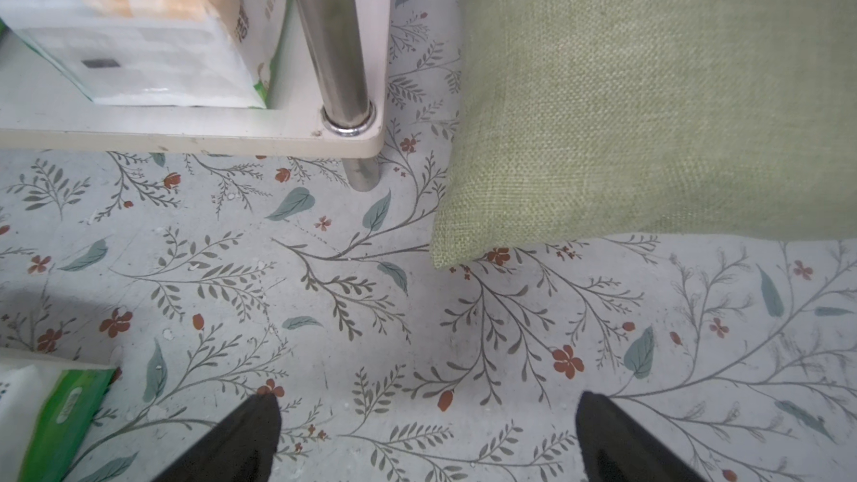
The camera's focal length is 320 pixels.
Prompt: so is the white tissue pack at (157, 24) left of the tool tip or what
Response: yes

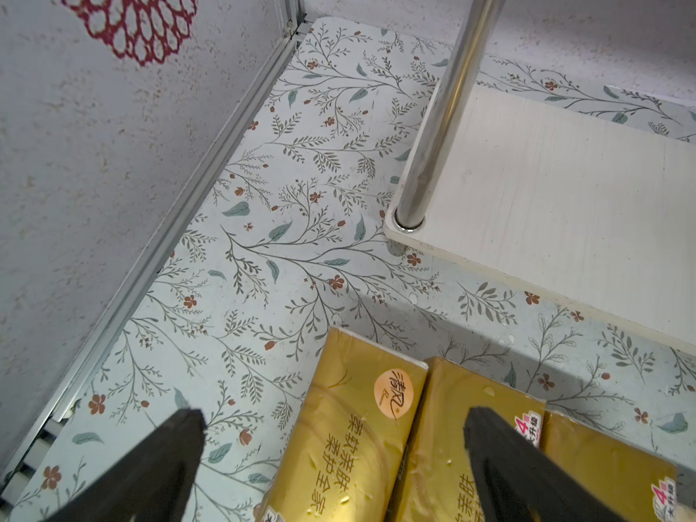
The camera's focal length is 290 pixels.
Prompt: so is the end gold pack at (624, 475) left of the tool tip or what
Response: no

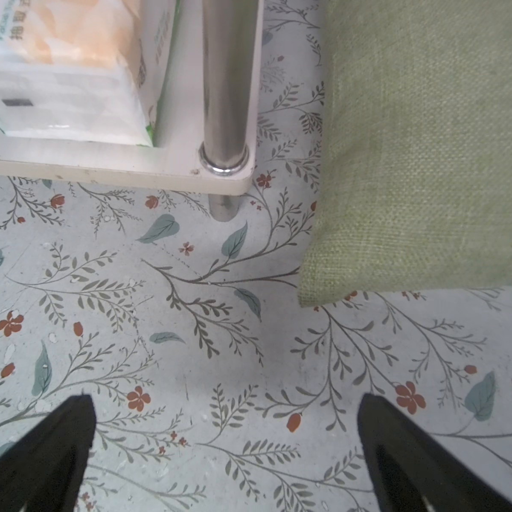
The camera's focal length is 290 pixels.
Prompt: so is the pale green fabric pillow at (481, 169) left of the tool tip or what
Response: no

